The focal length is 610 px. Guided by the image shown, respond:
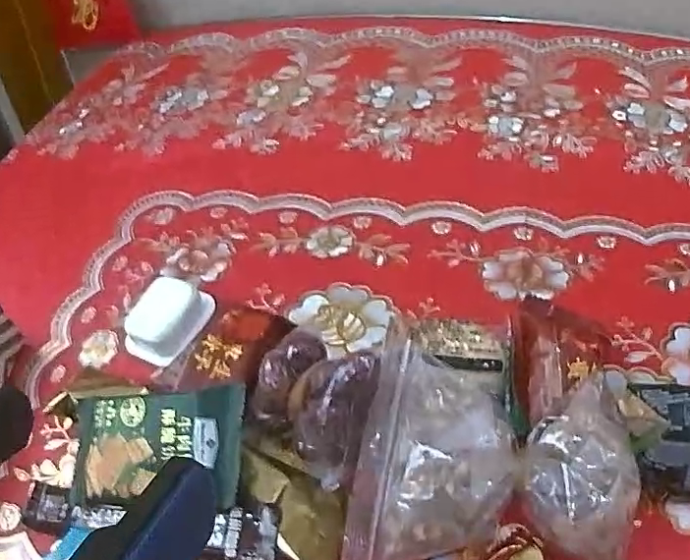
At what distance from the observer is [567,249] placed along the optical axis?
336 mm

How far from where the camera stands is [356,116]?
46.3cm

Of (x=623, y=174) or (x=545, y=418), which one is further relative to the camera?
(x=623, y=174)

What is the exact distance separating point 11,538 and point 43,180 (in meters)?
0.326

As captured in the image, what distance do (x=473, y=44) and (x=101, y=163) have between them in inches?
13.79

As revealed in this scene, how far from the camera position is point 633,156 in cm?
38.5

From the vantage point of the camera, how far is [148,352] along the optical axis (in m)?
0.325

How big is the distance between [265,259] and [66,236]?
6.85 inches

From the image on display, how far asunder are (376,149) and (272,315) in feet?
0.573

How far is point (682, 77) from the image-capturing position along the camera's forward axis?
0.457 meters

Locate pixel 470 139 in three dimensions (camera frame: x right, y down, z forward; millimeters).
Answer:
(88, -103, 424)

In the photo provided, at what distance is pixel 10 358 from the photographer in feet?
1.102

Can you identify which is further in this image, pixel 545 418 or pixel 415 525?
pixel 545 418

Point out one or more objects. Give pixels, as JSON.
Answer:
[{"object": "clear bags", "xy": [432, 457]}]

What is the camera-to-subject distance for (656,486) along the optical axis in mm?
224

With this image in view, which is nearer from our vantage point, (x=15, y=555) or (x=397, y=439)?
(x=397, y=439)

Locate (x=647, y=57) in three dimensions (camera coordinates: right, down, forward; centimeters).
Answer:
(27.2, -21.3, 48.6)

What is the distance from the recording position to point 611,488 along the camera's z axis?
203 mm
